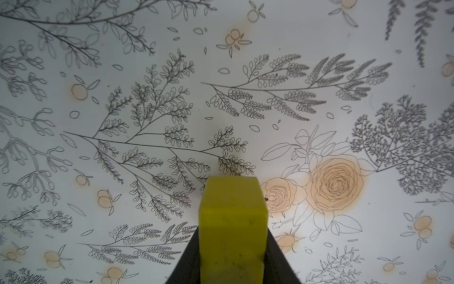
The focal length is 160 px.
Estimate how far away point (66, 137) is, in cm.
10.1
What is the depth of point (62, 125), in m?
0.099
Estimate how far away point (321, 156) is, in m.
0.106
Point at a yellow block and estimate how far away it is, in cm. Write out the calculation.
Location: (229, 226)
Edge pixels: (199, 230), (267, 230)
Span in pixels = 267 - 199 = 68 px
Actual span ≈ 3.0 cm
Depth = focal length * actual span / span in pixels = 160 * 3.0 / 68 = 7.1 cm
